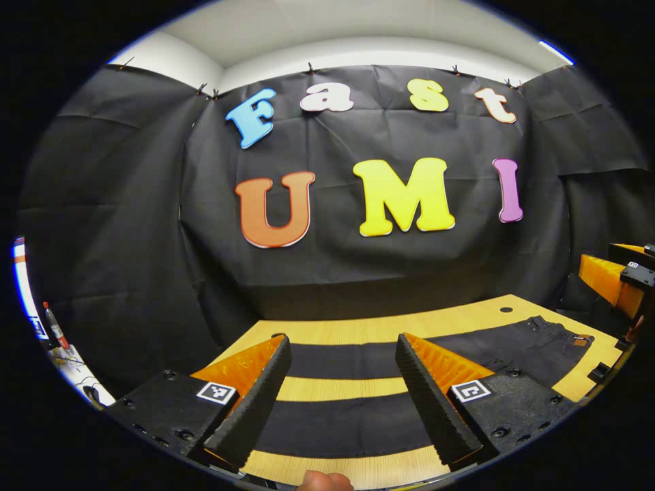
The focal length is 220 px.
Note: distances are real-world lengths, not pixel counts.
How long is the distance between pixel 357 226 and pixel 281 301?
41.1 cm

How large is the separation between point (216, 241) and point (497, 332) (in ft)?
3.348

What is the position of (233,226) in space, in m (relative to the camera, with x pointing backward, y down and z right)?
(-0.789, -0.083, -0.364)

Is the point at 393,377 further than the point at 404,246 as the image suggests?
No

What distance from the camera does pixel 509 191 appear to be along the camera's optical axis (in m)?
0.564

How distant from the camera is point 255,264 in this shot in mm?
769

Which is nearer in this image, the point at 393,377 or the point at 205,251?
the point at 393,377

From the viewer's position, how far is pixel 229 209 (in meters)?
0.801

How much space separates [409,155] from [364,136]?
0.608 ft

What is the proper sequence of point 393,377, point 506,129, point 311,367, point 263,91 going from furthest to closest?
point 263,91 → point 506,129 → point 311,367 → point 393,377

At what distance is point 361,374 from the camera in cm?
40.3

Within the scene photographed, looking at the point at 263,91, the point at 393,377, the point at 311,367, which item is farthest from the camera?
the point at 263,91

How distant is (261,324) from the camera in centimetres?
75.7

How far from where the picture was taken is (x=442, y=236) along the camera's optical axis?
660mm

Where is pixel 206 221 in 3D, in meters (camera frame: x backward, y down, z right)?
(-0.787, -0.109, -0.494)

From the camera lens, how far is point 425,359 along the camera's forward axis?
10.0cm

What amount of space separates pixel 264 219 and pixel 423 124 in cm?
72.9

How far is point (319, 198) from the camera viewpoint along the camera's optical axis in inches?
29.08

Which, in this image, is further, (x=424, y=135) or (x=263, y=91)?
(x=263, y=91)

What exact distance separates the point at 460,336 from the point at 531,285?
0.516 m

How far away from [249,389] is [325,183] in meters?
0.736

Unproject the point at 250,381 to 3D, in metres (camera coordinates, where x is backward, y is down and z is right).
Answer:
(-0.084, 0.076, -0.041)

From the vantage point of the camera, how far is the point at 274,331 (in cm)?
69.4
